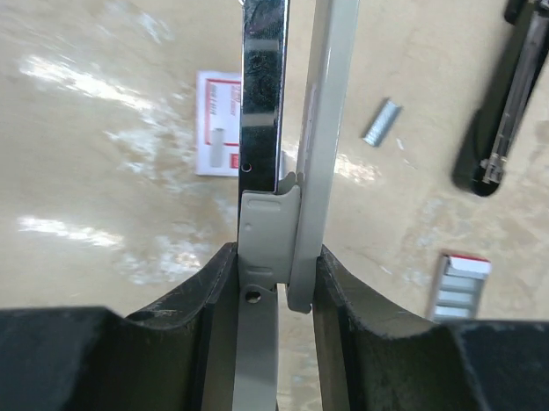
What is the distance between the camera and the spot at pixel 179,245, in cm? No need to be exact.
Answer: 25 cm.
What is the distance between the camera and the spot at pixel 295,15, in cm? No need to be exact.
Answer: 24 cm.
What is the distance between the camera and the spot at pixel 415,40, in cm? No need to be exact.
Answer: 26 cm.
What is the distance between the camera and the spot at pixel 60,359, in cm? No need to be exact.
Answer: 3 cm.
